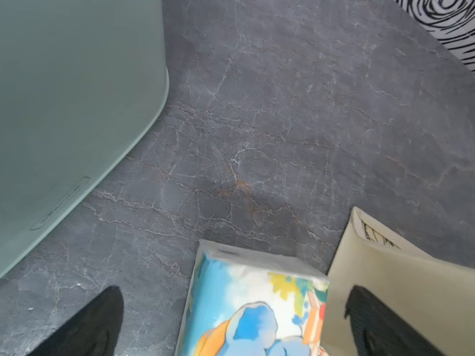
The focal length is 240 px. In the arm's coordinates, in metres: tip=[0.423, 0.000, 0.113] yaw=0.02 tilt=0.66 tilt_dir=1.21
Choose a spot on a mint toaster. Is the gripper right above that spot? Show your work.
Mint toaster: at (10, 111)
Where the gripper would land: (212, 260)
Gap right in the image ≈ -0.072 m
Gap up in the image ≈ 0.059 m
Image right, in the arm's axes = (cos(yaw), sin(yaw)) = (cos(0.02), sin(0.02)) = (1.000, 0.020)
Image up, in the arm's axes = (-sin(yaw), cos(yaw)) = (-0.020, 1.000)
Move = gap right × image right + gap up × image up = -0.072 × (1.000, 0.020) + 0.059 × (-0.020, 1.000) = (-0.073, 0.058) m
Target = tip + move = (0.423, 0.000) + (-0.073, 0.058) = (0.350, 0.058) m
Length of the move = √((-0.073)² + 0.058²) = 0.093 m
Lined up (within 0.02 m)? 0.093 ≥ 0.02, so no
